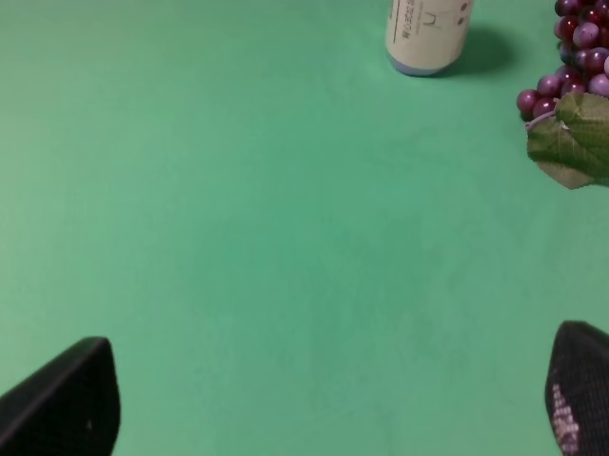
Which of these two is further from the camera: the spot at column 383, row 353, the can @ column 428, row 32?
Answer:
For the spot at column 383, row 353 versus the can @ column 428, row 32, the deeper object is the can @ column 428, row 32.
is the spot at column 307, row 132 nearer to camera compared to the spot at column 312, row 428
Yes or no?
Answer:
no
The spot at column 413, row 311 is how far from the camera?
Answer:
The spot at column 413, row 311 has a depth from the camera of 0.356 m.
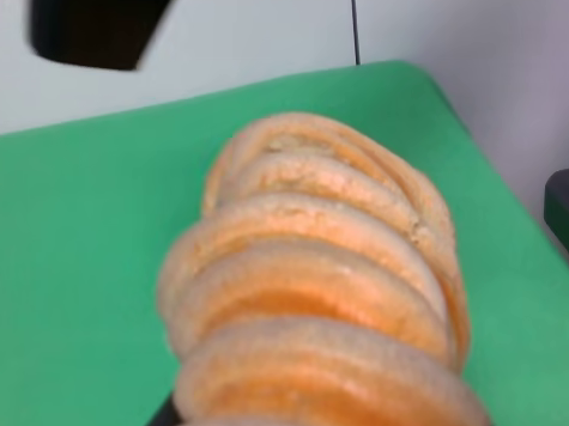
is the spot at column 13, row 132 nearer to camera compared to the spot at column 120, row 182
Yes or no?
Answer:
no
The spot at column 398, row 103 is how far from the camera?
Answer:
The spot at column 398, row 103 has a depth from the camera of 0.604 m.
